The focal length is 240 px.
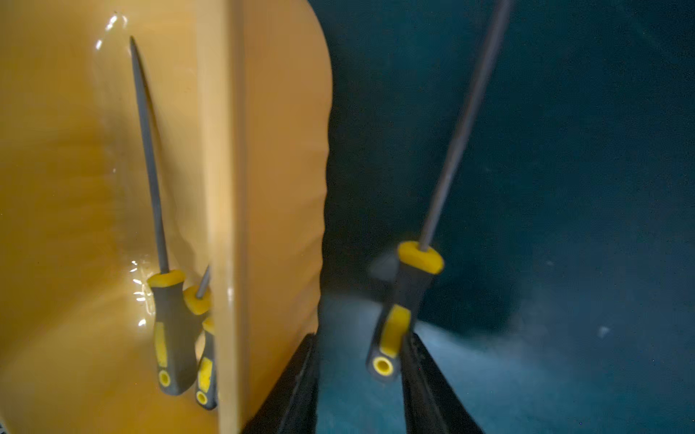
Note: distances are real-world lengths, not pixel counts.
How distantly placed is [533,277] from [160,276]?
0.568ft

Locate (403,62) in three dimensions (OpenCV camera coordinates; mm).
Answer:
(21, -53, 91)

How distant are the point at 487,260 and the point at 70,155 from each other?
0.218m

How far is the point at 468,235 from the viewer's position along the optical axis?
9.5 cm

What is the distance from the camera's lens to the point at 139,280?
160 mm

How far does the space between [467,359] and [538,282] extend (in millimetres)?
42

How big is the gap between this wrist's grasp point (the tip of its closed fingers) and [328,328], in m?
0.033

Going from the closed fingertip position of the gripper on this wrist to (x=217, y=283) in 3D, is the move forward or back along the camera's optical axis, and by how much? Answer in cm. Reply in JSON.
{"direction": "back", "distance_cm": 3.8}

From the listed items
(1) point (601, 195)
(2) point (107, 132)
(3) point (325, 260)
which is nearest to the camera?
(1) point (601, 195)

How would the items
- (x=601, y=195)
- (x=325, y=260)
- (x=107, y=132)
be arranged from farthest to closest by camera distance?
(x=107, y=132) > (x=325, y=260) > (x=601, y=195)

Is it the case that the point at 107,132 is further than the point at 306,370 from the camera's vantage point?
Yes

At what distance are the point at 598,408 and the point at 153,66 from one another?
241mm

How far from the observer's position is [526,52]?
7.8 centimetres

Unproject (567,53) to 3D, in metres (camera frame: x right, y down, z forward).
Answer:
(0.068, -0.046, 0.075)

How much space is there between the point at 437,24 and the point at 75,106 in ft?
0.608

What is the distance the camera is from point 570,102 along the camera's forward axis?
0.077 metres

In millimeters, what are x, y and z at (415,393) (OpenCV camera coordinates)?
(19, 47, 68)

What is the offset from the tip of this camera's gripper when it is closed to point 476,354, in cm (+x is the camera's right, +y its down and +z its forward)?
(5.4, 0.5, 0.8)

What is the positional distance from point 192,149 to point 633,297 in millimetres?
193

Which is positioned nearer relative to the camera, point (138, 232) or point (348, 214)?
point (348, 214)

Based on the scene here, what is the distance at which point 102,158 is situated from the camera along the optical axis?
143mm

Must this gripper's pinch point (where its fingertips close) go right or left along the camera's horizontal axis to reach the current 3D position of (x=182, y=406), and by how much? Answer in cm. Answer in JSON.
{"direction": "left", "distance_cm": 10.0}

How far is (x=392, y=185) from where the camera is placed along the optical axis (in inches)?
4.00

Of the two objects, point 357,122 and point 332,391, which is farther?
point 332,391

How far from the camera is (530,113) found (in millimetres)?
81

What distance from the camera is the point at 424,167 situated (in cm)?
9.6

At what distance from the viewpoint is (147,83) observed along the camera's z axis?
0.415ft
